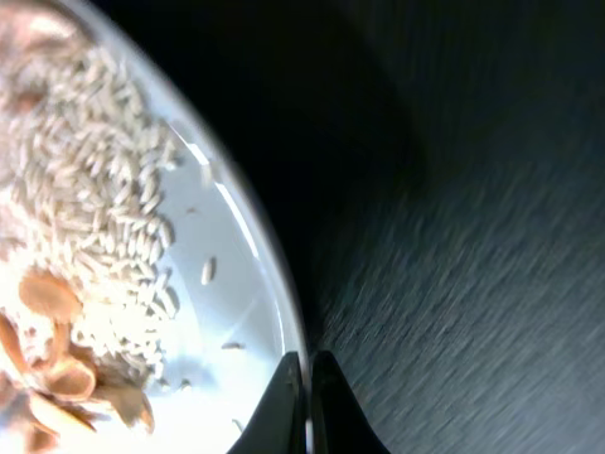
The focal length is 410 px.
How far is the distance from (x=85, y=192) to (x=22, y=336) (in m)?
0.050

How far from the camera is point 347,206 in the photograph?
91 mm

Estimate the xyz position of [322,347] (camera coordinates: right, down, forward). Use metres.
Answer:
(0.005, 0.031, 0.105)

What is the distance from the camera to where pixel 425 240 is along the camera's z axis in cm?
8.9

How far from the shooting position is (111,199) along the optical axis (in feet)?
0.330

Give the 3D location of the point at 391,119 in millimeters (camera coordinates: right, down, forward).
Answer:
(18, -22, 83)

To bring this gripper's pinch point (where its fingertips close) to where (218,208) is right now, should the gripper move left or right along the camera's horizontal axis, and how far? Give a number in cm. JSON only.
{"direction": "left", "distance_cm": 2.1}

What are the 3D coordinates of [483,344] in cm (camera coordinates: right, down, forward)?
(4.2, 2.8, 9.4)

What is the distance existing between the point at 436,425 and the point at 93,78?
119 mm

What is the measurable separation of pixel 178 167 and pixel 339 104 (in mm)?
40

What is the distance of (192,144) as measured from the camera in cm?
9.4

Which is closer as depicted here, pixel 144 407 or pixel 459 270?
pixel 459 270

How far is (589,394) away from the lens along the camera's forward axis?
3.61 inches

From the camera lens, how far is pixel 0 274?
0.371ft

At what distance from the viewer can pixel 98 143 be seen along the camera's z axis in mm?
98

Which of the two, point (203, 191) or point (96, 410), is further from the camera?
point (96, 410)

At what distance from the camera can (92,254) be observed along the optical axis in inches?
4.16

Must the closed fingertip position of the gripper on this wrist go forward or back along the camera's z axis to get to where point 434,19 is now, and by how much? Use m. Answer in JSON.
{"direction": "back", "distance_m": 0.020}

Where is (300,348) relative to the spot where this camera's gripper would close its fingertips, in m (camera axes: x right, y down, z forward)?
(-0.002, -0.004, 0.007)

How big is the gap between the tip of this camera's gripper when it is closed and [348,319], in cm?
1.6

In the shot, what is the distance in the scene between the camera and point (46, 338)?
11.6 cm

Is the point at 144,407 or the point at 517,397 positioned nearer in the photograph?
the point at 517,397

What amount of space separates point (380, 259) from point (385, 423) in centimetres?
4.8
